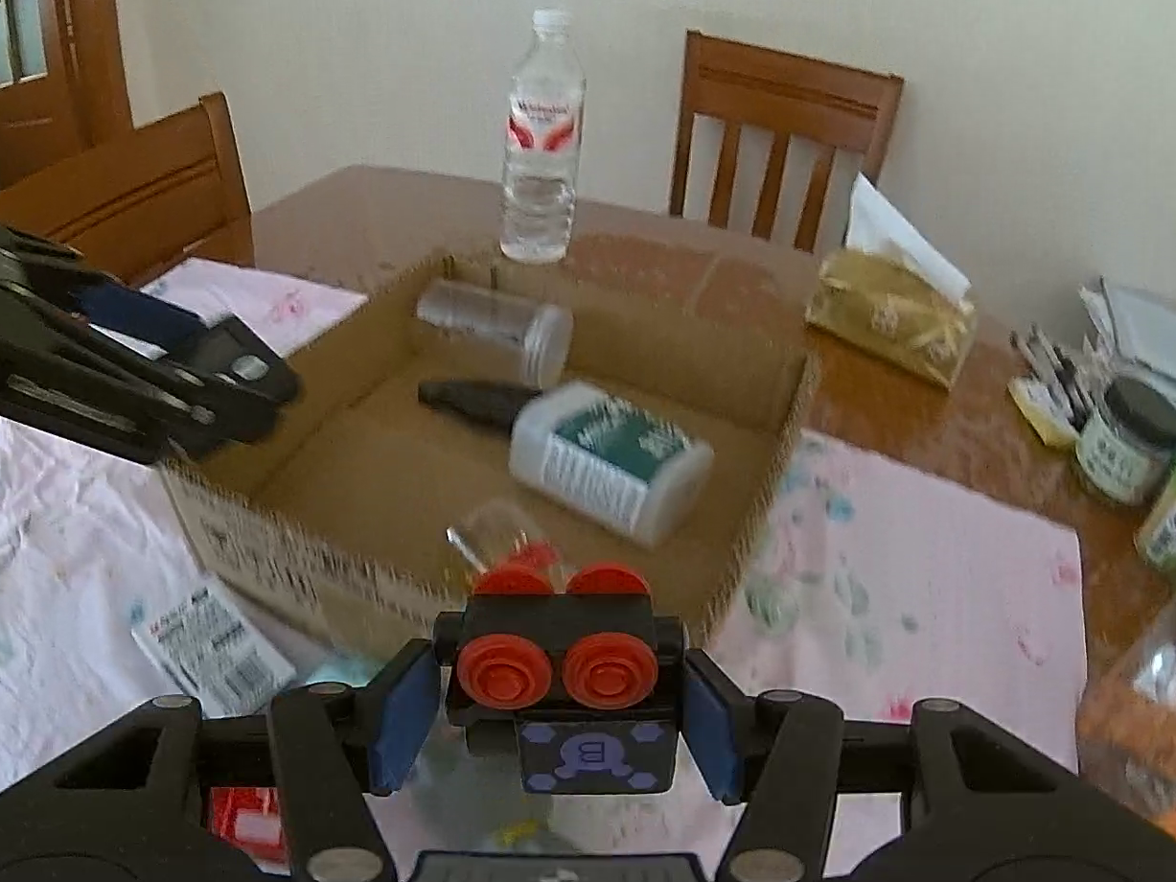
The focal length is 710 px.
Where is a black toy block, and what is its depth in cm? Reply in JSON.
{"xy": [568, 691], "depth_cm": 11.9}
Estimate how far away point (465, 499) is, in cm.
35.8
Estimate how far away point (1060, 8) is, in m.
0.74
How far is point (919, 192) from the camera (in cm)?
107.3
